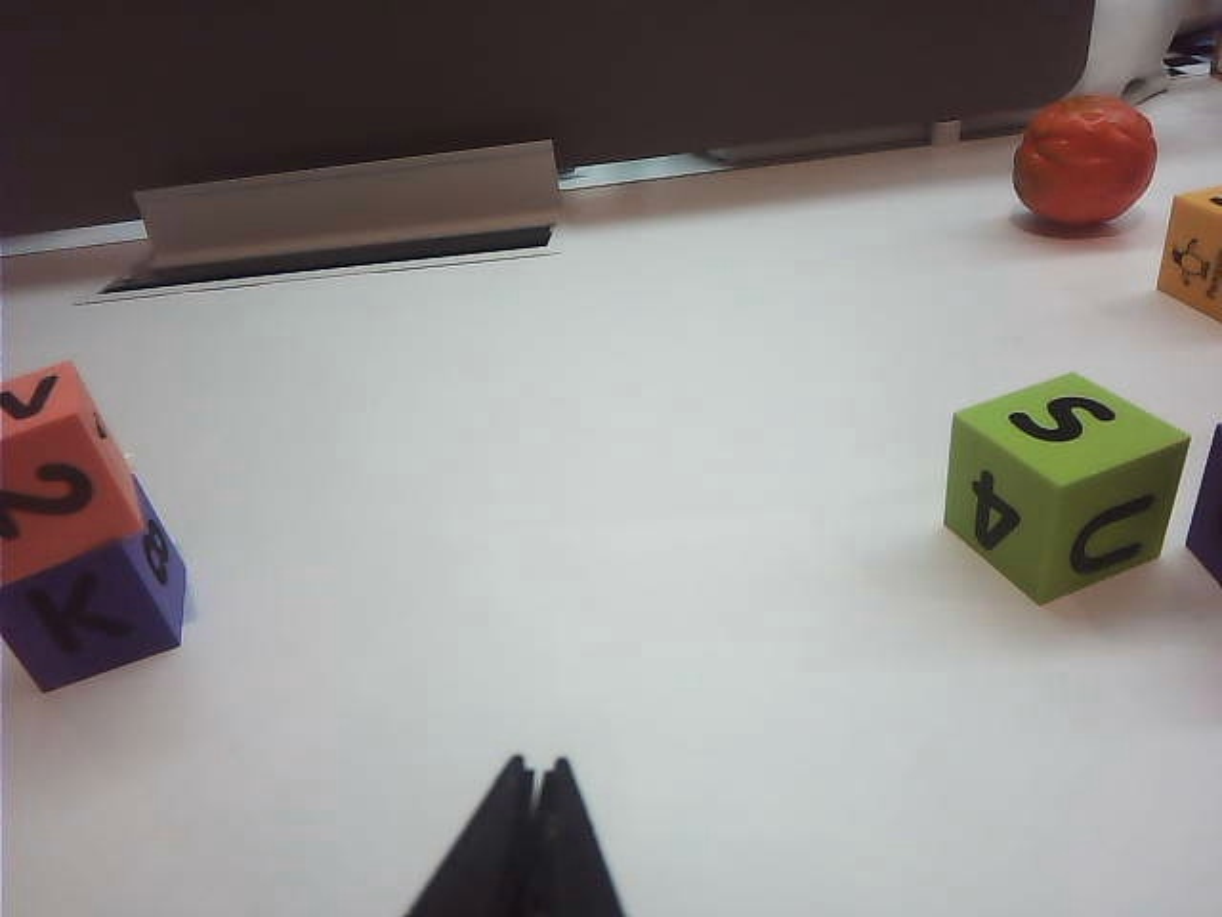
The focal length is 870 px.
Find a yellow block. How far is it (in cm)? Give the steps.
Pixel: (1194, 251)
Edges: (1189, 191), (1189, 306)
Size in pixels = 306 - 191 = 115 px
Actual size ≈ 5.6 cm
Distance from the camera = focal length · actual size / size in pixels = 870 · 5.6 / 115 = 42.4 cm
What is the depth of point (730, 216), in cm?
64.4
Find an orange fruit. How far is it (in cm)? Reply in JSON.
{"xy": [1083, 159], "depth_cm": 49.6}
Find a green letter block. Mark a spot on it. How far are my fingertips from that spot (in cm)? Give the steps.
Where the fingertips would meet: at (540, 794), depth ≈ 9.6 cm
Green letter block: at (1062, 486), depth ≈ 26.3 cm
Ahead = object depth - fingertip depth = 26.3 - 9.6 = 16.7 cm
Right of the fingertips ≈ 14.2 cm
Down from the fingertips ≈ -2.8 cm
Total distance = √(ahead² + right² + down²) = √(16.7² + 14.2² + (-2.8)²) = 22.1 cm
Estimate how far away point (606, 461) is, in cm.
39.8
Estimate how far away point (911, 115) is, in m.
0.699
